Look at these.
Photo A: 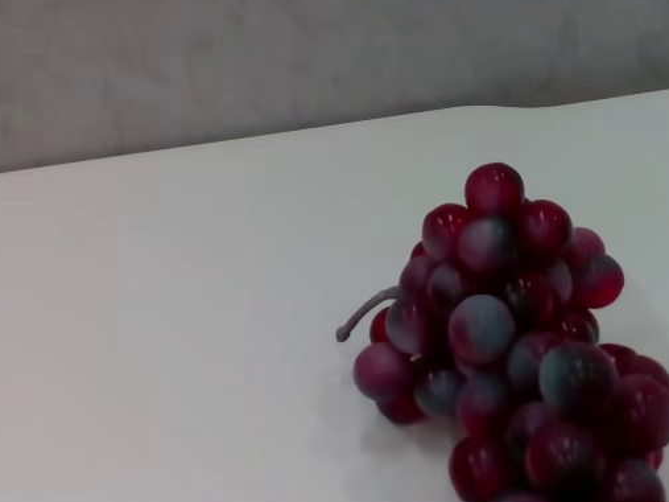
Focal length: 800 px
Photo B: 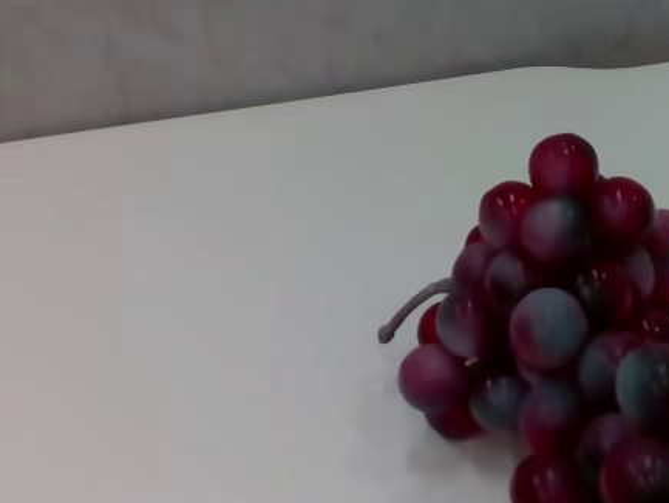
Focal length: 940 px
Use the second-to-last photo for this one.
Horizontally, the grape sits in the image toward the right.
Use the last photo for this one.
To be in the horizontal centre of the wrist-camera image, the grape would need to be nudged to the left.
